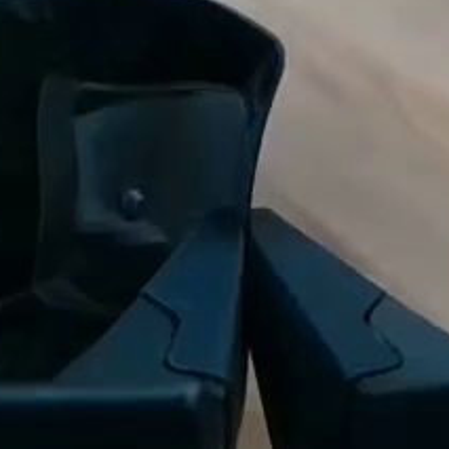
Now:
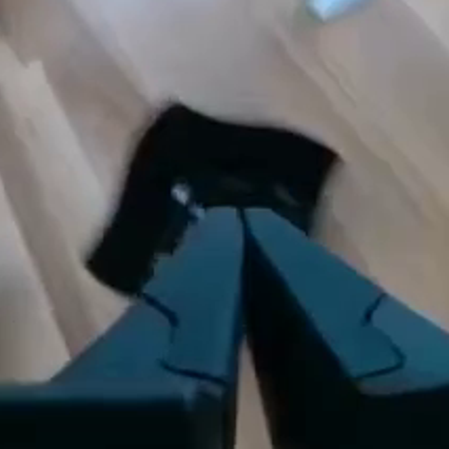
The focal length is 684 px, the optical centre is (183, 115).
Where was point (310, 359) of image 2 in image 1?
on the gripper
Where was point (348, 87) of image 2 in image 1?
out of view
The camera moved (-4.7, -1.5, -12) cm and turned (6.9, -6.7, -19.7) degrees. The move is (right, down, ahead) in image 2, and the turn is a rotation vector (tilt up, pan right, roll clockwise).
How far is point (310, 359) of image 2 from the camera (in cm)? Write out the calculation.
Match in image 1: it moves with the camera, so can't triangulate
Depth ~ 7.0 cm
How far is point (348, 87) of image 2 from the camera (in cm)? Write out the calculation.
Match in image 1: out of view, so can't triangulate
Depth ~ 32.9 cm
